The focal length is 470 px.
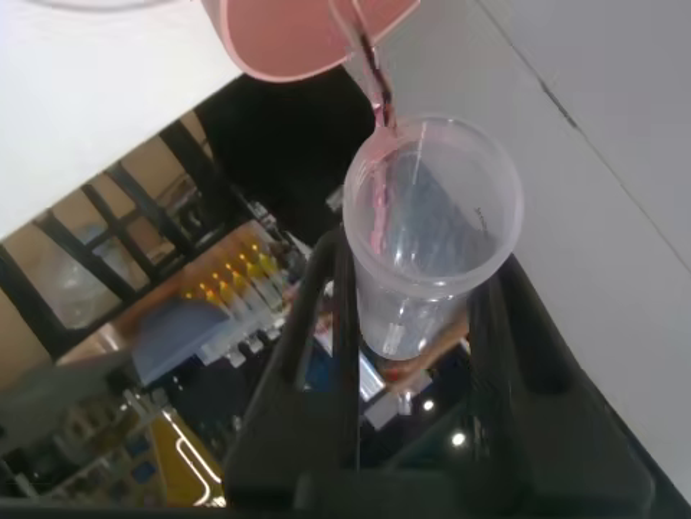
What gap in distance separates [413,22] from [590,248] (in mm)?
290

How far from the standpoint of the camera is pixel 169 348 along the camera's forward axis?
2.992 feet

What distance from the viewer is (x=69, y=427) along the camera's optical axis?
10.680 feet

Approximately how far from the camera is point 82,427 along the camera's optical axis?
3.27 metres

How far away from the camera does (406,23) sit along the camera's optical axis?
0.49 m

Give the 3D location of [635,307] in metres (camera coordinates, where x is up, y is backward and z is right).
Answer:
(-0.047, -0.439, 0.284)

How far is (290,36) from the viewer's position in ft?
0.77

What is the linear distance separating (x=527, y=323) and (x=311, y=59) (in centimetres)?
19.6

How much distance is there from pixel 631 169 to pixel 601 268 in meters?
0.14

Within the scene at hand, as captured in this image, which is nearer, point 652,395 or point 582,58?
point 582,58

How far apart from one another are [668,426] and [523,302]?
0.55 m

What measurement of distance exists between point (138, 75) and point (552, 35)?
0.918 ft

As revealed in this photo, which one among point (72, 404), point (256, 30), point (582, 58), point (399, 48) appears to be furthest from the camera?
point (72, 404)

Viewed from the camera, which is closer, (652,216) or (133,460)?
(652,216)

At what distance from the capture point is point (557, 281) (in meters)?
0.52

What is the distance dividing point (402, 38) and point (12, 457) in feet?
11.70

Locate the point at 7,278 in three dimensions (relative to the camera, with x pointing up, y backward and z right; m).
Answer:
(-0.033, -0.804, -0.562)

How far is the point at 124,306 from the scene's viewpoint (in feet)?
2.78

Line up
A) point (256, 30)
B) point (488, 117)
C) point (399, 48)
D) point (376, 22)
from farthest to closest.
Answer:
point (399, 48), point (488, 117), point (376, 22), point (256, 30)

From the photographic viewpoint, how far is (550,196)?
1.487 ft

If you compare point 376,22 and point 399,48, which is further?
point 399,48

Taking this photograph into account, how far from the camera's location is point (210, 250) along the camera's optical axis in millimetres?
847

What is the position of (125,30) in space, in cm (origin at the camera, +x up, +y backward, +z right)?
(11.6, -24.3, -11.1)
